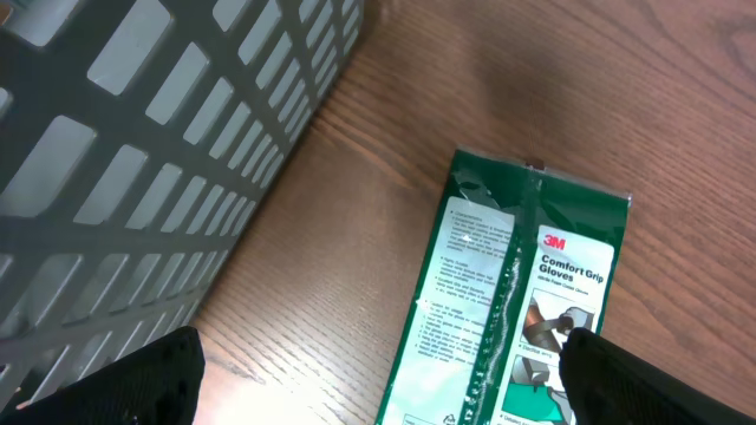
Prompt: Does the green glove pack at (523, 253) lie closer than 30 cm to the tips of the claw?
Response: yep

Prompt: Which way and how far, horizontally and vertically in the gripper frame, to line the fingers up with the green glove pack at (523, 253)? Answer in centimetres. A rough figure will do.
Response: It's 10 cm right and 8 cm down in the gripper's frame.

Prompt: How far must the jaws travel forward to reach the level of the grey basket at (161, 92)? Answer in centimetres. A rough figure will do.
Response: Roughly 5 cm ahead of the tips.

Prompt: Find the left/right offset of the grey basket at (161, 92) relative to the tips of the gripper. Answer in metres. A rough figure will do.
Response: About 0.06 m left, I think.

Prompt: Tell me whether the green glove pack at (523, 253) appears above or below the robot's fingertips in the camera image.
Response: In the camera image, the green glove pack at (523, 253) is above the robot's fingertips.

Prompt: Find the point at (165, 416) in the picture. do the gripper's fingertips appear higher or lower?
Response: The gripper's fingertips are higher in the picture.

